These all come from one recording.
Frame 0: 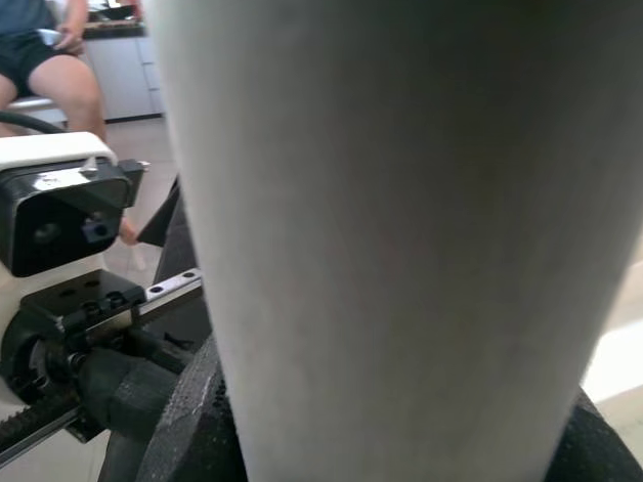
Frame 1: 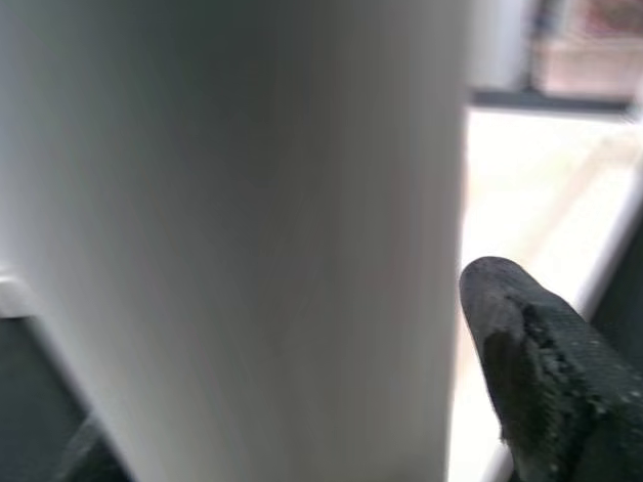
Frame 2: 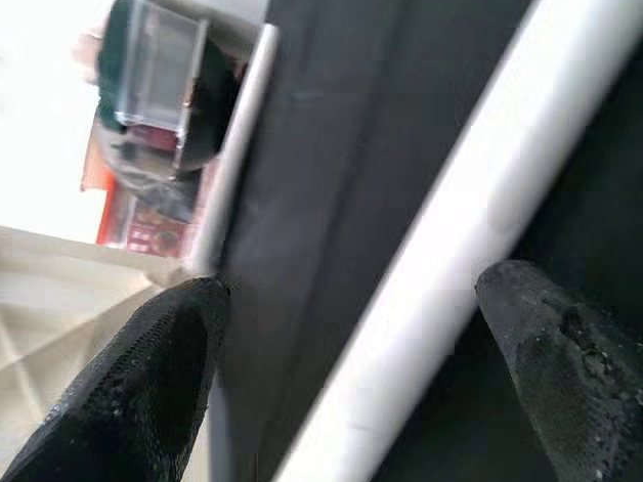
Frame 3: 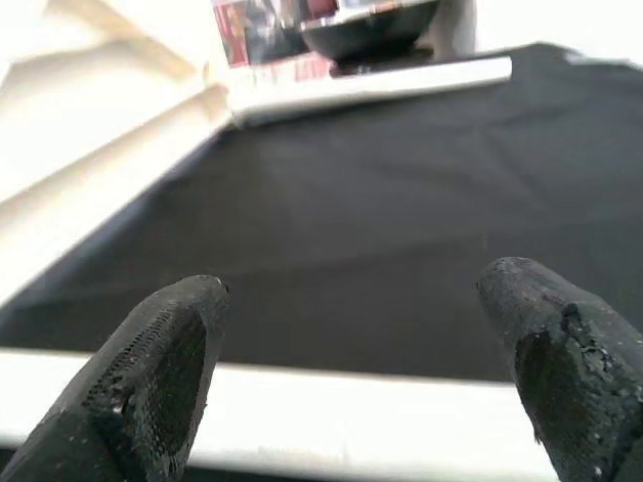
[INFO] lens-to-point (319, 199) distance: 0.34 m
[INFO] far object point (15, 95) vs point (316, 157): Point (316, 157)
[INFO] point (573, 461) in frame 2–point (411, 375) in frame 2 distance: 0.05 m
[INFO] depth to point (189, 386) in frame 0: 0.07 m
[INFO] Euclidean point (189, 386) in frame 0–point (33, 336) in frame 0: 0.12 m
